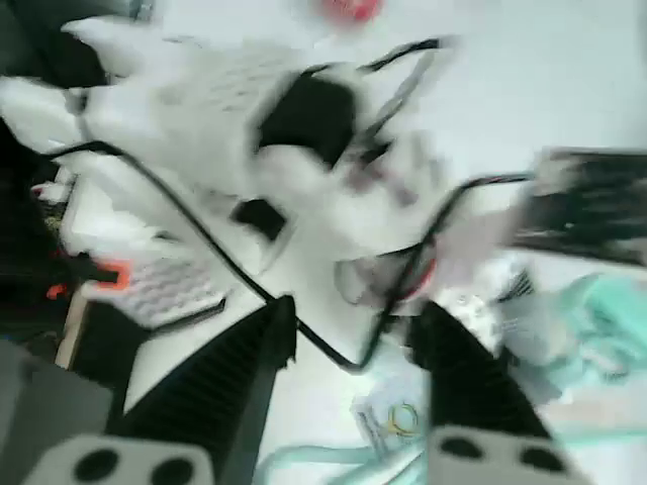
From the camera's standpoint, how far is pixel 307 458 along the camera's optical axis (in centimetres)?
31.6

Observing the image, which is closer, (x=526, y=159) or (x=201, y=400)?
(x=201, y=400)

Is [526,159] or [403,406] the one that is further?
[526,159]

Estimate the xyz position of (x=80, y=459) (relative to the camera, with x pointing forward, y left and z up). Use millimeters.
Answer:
(70, 39, -33)

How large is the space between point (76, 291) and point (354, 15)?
345mm

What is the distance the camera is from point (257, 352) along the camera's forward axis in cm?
10.7

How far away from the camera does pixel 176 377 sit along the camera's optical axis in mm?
95

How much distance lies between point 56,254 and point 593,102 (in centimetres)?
54.9

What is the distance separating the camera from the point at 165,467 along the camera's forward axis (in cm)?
7.0

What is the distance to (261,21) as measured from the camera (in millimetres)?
407

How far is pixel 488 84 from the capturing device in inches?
18.61

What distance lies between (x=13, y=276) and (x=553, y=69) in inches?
21.46

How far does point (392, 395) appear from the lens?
34.7 centimetres

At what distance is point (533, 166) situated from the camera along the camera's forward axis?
0.458m

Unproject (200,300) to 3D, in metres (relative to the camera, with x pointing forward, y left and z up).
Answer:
(0.314, 0.092, -0.040)

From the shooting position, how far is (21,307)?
0.284 metres

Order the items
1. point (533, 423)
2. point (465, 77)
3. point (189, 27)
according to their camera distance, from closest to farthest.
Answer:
1. point (533, 423)
2. point (189, 27)
3. point (465, 77)

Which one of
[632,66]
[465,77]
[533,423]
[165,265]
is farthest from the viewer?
[632,66]

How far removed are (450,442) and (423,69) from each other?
16.99 inches

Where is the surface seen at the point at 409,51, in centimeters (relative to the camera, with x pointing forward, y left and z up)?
(45.3, -7.5, 19.0)

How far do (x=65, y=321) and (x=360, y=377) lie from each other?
204 millimetres

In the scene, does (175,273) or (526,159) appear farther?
(526,159)

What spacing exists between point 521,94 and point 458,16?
0.349ft
